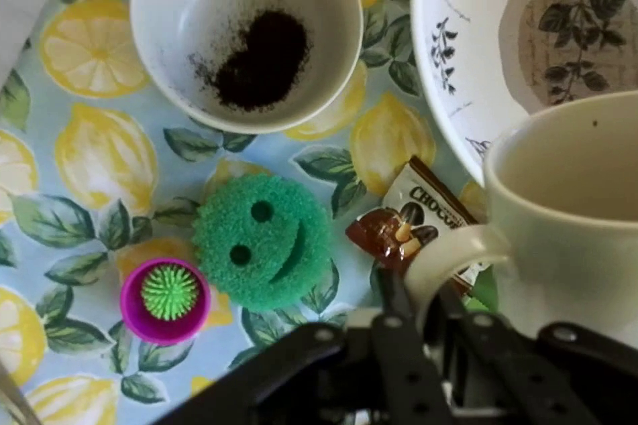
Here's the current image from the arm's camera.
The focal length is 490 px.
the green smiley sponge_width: 0.095 m
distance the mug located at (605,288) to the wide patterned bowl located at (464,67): 0.257 m
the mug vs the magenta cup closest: the mug
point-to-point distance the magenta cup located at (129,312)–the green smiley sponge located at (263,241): 0.102 m
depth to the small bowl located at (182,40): 0.351 m
